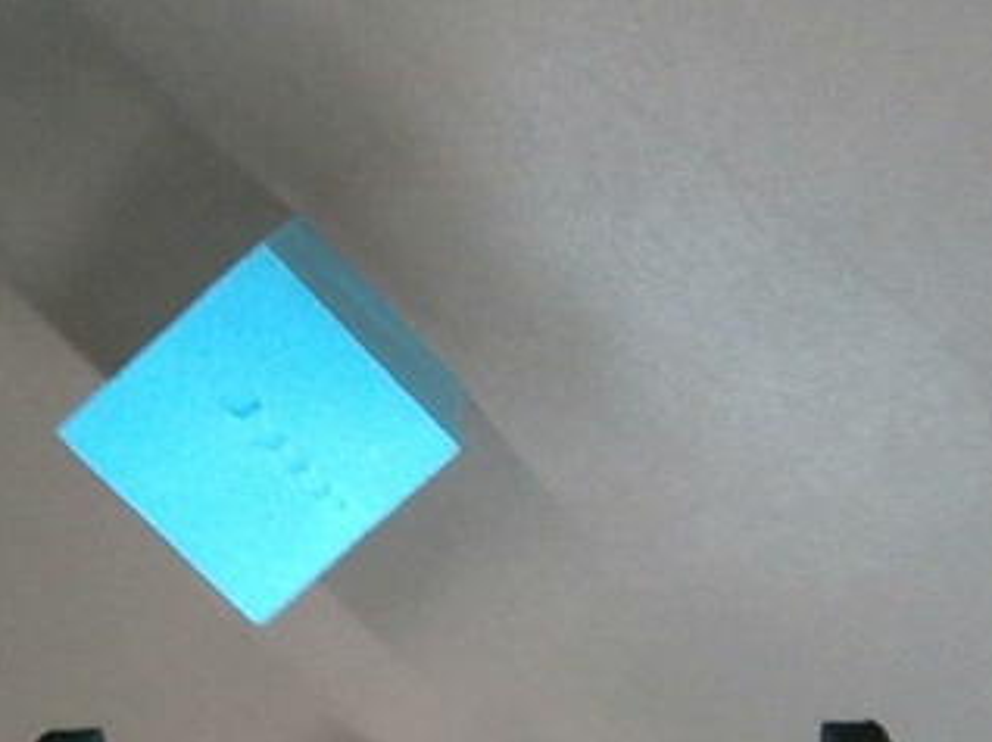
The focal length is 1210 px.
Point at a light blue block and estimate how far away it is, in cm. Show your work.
Pixel: (285, 413)
Edge pixels: (178, 321), (371, 529)
Span in the image = √((371 − 178)² + (529 − 321)²) = 284 px
True span ≈ 5.9 cm
Distance from the camera = focal length × true span / span in the image = 1210 × 5.9 / 284 = 25.1 cm
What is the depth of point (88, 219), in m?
0.30
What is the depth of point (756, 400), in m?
0.32
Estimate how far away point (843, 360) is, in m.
0.32
